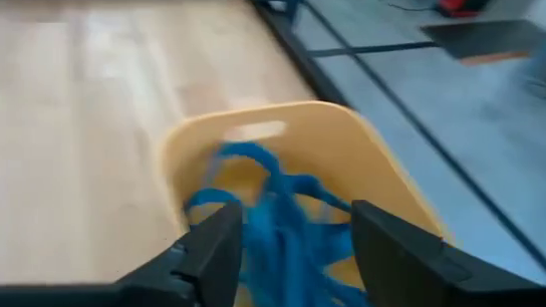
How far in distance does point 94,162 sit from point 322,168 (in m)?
0.183

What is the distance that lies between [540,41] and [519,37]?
22.4 cm

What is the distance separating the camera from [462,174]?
1.693m

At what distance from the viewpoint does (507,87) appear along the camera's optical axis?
2366 mm

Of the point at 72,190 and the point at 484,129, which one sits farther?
the point at 484,129

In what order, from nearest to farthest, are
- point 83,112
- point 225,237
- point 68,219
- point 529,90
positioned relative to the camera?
point 225,237 → point 68,219 → point 83,112 → point 529,90

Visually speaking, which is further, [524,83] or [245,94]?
[524,83]

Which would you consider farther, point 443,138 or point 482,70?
point 482,70

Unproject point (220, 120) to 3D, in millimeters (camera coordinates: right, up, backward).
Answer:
(-35, 21, -213)

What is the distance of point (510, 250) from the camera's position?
1444mm

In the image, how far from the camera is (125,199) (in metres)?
0.243

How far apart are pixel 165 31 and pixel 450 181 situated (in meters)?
1.629

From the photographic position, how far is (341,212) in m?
0.247

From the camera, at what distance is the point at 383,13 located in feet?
8.858

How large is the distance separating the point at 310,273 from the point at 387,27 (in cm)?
271.8

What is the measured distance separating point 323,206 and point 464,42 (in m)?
2.995

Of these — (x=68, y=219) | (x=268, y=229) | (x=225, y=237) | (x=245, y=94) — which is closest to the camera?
(x=225, y=237)

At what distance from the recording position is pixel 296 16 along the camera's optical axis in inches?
18.37

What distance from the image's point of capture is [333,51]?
2.180 meters

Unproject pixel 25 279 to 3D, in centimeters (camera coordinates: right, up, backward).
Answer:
(-15.4, -7.9, -19.4)

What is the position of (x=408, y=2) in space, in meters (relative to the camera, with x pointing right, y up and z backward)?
(1.207, 1.341, -2.957)

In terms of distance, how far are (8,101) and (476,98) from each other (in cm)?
248.1

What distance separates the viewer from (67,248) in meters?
0.211
